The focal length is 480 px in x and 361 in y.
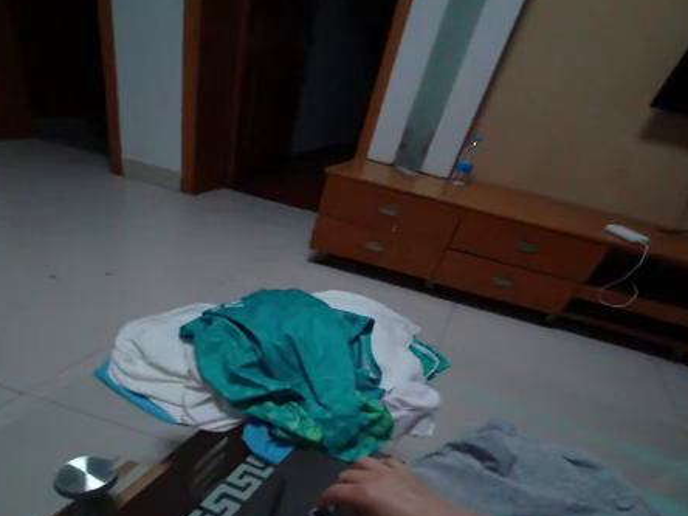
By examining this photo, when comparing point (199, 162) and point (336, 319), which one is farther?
point (199, 162)

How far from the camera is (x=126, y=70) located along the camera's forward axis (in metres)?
2.480

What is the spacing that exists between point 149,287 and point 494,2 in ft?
5.571

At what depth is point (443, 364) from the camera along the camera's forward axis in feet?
2.342

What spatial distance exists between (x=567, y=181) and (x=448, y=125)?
54.4 cm

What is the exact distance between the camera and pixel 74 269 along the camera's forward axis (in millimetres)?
1728

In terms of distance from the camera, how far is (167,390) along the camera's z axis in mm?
543

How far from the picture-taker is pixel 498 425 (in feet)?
1.799

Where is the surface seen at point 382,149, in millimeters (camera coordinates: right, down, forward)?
(164, -566, 2169)

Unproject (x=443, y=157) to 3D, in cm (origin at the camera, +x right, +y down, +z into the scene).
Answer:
(39.7, -50.9, 207.9)

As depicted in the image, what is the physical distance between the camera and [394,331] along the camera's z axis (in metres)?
0.737

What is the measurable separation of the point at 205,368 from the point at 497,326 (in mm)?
1477

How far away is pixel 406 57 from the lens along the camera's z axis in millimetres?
2003

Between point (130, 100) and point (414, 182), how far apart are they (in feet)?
4.818

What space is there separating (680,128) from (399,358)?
184.3cm

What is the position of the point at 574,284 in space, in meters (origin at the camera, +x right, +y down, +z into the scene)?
(0.823, 0.126, 1.715)

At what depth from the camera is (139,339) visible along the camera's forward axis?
0.620m

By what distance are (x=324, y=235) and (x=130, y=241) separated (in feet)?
2.636

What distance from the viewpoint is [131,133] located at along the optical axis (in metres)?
2.669
